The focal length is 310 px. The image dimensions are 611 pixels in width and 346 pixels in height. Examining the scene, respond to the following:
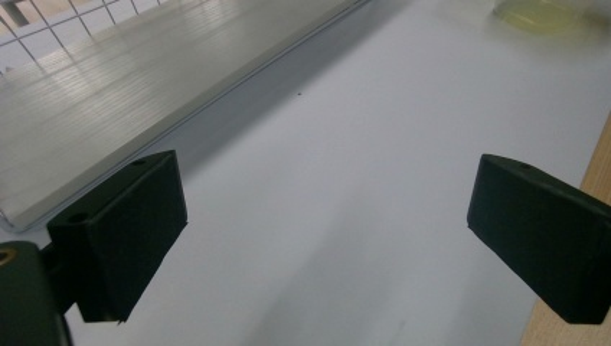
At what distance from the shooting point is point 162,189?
8.4cm

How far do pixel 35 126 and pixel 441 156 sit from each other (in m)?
0.280

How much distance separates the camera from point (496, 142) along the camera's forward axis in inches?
8.54

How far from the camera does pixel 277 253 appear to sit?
0.171m

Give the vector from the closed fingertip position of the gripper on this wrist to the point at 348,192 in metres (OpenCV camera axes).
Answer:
(0.016, 0.010, 0.082)

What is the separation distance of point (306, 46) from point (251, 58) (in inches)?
2.51

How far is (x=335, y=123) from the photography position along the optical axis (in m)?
0.231

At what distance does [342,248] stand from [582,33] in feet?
1.076

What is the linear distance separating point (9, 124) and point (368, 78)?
0.267 metres

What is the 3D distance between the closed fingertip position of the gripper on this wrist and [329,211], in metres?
0.077

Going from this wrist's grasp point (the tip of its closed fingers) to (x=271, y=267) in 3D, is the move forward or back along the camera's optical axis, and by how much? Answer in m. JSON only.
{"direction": "forward", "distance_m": 0.054}

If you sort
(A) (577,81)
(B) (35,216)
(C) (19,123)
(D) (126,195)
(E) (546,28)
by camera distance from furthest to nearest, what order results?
(E) (546,28) > (A) (577,81) > (C) (19,123) > (B) (35,216) > (D) (126,195)

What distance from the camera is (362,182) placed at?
198mm

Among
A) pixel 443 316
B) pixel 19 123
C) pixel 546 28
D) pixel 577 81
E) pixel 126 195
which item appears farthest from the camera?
pixel 546 28

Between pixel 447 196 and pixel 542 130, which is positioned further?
pixel 542 130

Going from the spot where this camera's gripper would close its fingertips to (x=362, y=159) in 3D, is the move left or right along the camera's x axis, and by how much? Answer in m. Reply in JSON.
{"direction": "right", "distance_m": 0.028}

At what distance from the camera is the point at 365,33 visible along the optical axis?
30.6 cm

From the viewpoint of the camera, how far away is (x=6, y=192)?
0.595 feet

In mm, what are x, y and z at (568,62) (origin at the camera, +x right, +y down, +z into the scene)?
(230, -97, 272)

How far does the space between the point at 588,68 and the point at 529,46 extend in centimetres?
4.9

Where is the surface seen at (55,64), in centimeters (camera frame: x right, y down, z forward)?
(-21.0, -9.2, 26.0)

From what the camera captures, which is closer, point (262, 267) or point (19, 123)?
point (262, 267)

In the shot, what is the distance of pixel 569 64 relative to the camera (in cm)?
27.1

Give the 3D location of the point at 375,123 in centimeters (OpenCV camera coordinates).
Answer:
(5.1, -3.7, 23.0)

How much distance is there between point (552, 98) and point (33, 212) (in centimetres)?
36.4

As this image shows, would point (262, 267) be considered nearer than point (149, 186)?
No

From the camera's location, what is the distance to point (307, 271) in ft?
0.537
